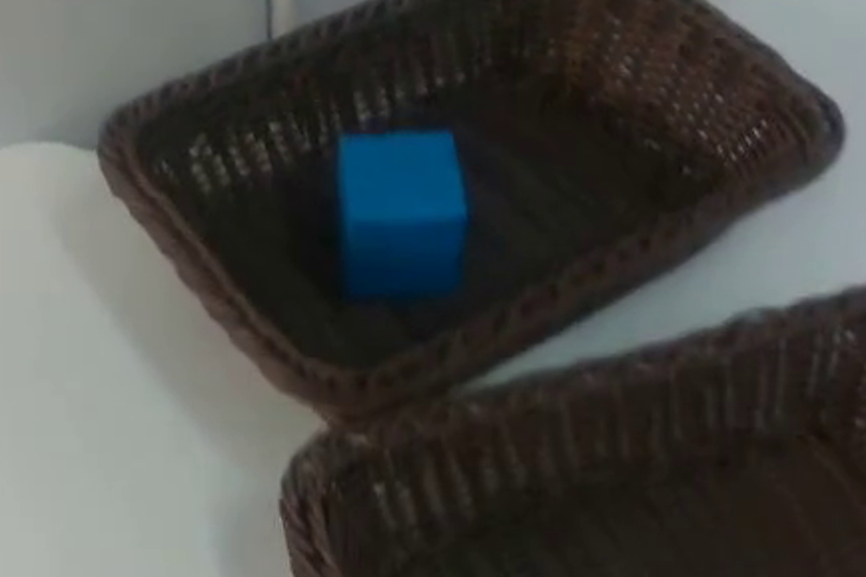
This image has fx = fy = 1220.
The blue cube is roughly 5.1 centimeters across.
